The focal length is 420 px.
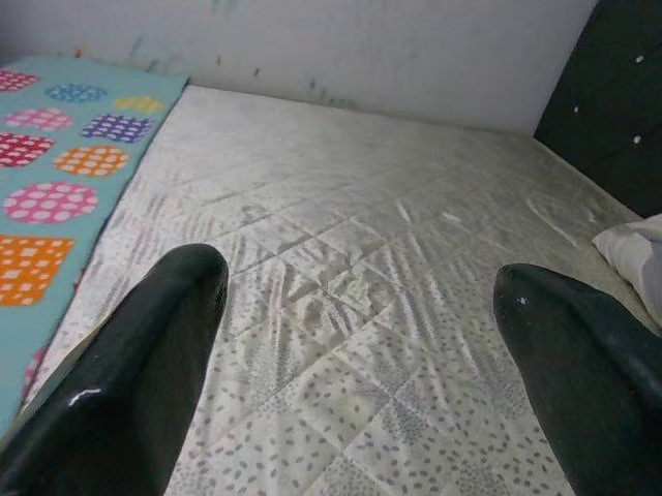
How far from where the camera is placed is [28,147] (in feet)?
2.512

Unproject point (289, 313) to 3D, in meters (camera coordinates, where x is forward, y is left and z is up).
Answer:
(0.563, 0.061, -0.087)

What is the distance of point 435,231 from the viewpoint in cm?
81.5

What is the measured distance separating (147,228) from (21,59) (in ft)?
2.688

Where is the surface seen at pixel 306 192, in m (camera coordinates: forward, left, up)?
(0.842, 0.057, 0.110)

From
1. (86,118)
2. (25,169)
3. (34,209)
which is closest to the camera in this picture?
(34,209)

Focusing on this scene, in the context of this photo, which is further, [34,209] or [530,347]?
[34,209]

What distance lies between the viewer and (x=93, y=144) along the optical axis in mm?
824

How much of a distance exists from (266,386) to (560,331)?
42.9cm

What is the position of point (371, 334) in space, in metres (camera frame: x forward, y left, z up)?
(0.561, -0.049, -0.114)

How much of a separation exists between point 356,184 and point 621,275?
0.551m

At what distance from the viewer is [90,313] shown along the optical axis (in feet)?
1.645

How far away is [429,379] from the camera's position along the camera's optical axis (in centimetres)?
51.6

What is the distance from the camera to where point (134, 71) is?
3.892 ft

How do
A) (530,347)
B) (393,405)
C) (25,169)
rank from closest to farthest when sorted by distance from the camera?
1. (530,347)
2. (393,405)
3. (25,169)

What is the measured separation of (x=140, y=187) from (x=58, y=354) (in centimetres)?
36.7

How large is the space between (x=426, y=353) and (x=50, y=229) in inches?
21.80

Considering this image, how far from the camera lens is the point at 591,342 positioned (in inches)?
2.71

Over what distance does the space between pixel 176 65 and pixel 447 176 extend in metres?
0.843

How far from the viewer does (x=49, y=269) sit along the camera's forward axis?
54.1 cm

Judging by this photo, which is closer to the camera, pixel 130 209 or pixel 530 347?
pixel 530 347

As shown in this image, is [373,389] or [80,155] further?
[80,155]

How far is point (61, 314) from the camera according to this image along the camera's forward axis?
0.489 meters
